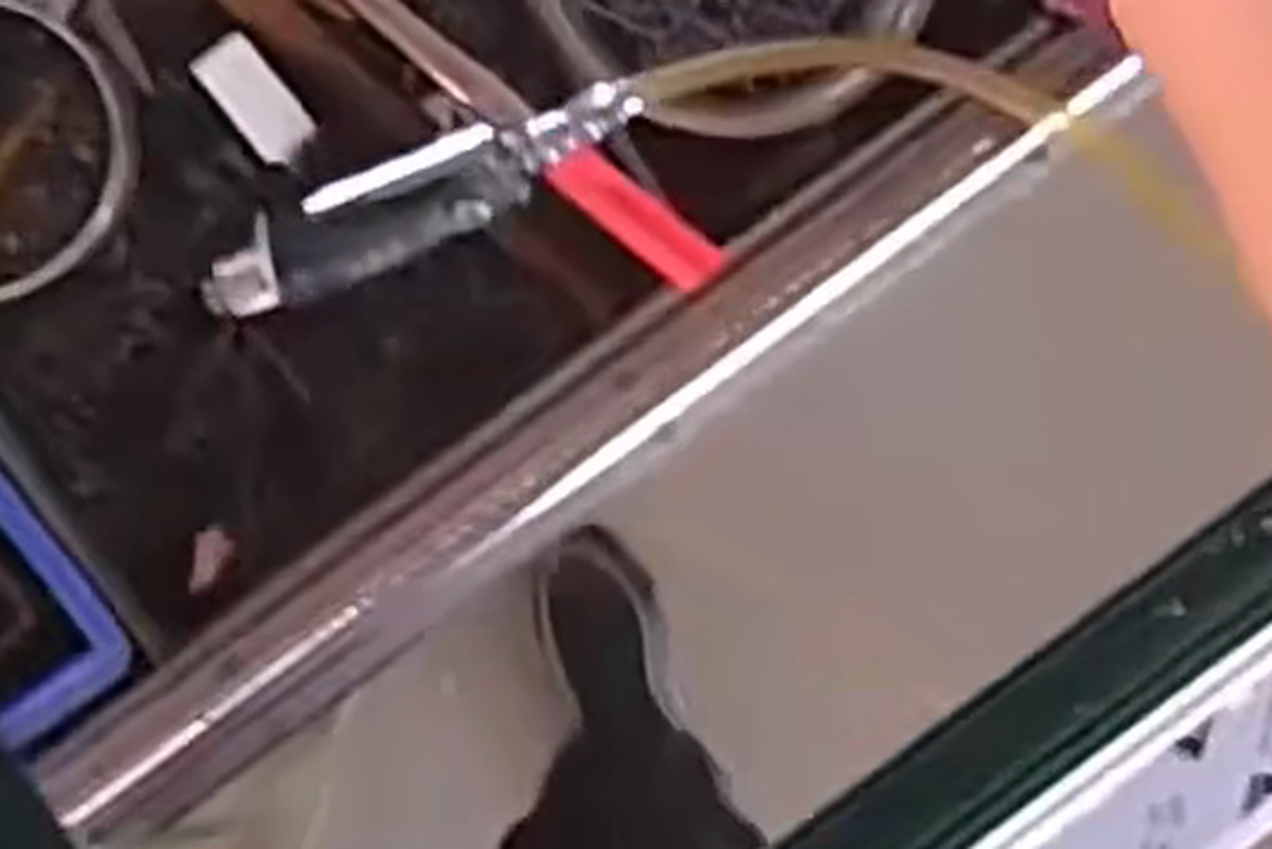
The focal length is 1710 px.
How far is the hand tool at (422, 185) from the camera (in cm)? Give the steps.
Opposite edges: (203, 294), (642, 107)
True size across the line of sight ~ 22.8 cm
Size in the image = sqrt((642 - 203)**2 + (294 - 107)**2) = 477 px
Distance from the camera = focal length * true size / size in the image = 1710 * 22.8 / 477 = 81.7 cm
